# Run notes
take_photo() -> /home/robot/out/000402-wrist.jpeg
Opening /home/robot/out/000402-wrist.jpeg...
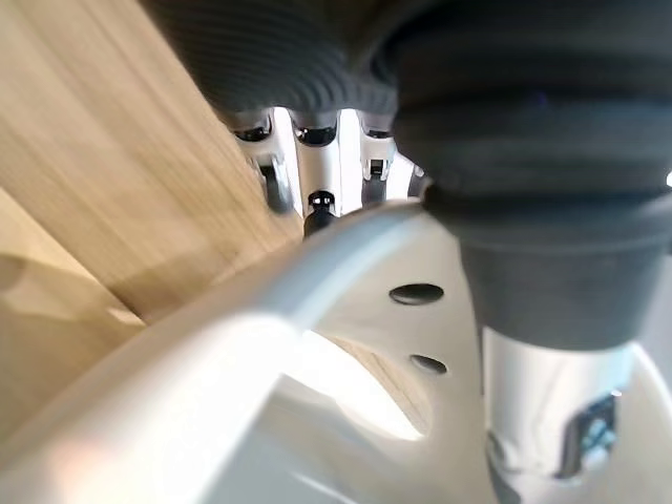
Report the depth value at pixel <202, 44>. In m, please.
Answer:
0.064 metres.
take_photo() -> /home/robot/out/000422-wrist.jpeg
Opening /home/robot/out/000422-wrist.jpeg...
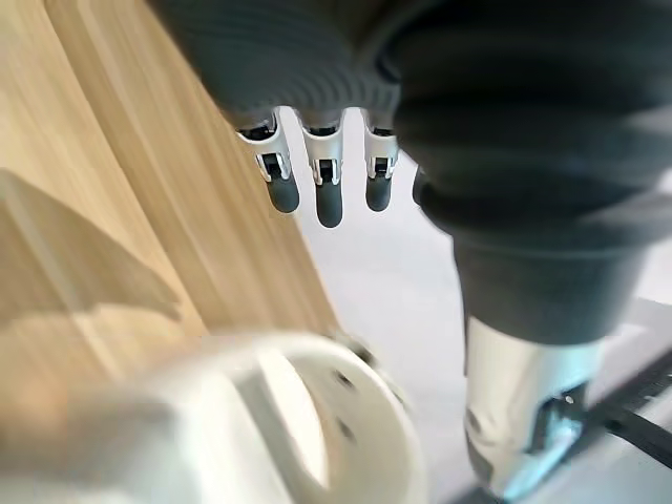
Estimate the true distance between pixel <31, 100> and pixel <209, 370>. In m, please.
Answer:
0.119 metres.
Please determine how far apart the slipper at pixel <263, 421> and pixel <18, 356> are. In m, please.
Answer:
0.092 metres.
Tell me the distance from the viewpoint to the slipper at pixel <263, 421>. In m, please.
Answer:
0.135 metres.
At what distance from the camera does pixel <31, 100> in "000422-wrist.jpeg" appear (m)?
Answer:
0.112 metres.
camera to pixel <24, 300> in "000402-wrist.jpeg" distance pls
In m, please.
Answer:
0.134 metres.
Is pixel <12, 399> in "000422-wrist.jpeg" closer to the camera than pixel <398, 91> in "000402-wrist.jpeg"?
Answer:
No.
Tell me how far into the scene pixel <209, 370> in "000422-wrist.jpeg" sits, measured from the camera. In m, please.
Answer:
0.127 metres.
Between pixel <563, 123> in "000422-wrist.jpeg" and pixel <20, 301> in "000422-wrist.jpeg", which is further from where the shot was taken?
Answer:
Pixel <20, 301> in "000422-wrist.jpeg".
